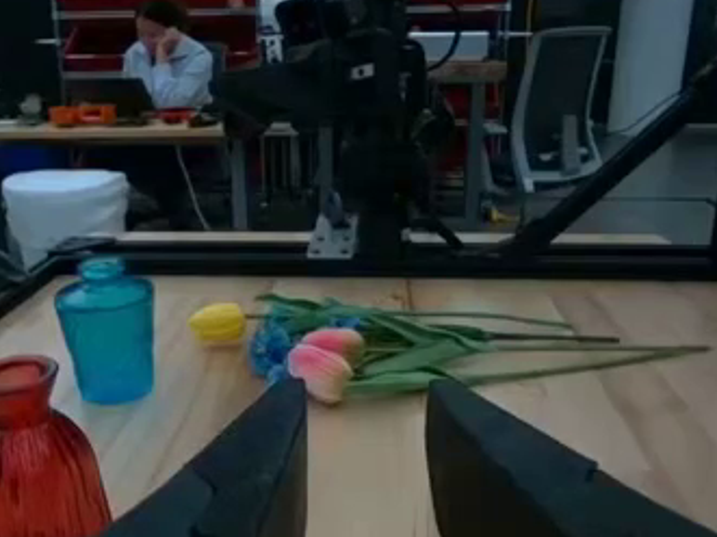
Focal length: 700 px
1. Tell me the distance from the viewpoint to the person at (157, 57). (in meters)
3.064 m
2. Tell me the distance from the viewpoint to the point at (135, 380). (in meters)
0.495 m
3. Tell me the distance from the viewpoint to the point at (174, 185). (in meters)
3.160 m
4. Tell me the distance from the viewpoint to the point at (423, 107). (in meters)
0.710 m
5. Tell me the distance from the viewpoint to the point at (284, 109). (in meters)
0.569 m
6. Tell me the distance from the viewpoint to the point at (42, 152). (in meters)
2.943 m
